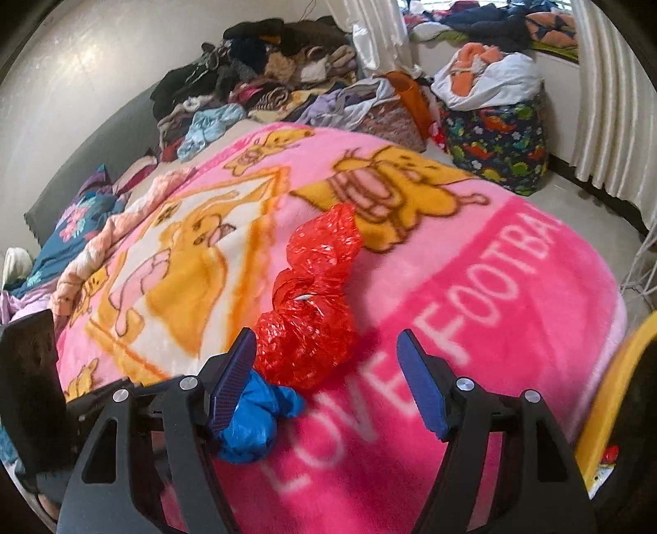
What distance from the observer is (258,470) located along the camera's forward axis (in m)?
0.122

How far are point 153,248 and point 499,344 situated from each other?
52.8cm

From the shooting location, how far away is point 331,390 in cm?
15.5

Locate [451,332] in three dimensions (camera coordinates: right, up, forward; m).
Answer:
(0.086, -0.044, 0.157)

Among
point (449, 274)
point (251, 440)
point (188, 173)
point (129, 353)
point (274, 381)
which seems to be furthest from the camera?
point (188, 173)

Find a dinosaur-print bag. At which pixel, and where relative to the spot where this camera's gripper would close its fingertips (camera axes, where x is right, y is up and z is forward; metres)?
(497, 144), offset (0.663, 0.525, 0.598)

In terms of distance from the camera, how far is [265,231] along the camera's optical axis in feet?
0.886

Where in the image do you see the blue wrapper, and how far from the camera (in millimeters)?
(255,415), 129 millimeters

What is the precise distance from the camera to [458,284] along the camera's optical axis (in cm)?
18.0

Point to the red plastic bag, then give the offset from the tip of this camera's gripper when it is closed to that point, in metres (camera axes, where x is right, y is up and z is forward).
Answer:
(312, 304), offset (-0.010, 0.015, 0.028)

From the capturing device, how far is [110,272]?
41.2cm

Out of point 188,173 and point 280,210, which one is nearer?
point 280,210

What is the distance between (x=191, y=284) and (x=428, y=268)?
24.0 cm

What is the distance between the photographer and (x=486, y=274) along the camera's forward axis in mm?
175

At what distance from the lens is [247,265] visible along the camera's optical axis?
0.819 ft

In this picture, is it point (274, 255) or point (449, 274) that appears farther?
point (274, 255)

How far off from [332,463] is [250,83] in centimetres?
167.3

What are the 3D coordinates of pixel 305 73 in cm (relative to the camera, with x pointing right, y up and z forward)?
(-13.1, 119.4, 119.5)

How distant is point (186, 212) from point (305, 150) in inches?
10.31

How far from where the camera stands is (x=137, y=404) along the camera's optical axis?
6.1 centimetres
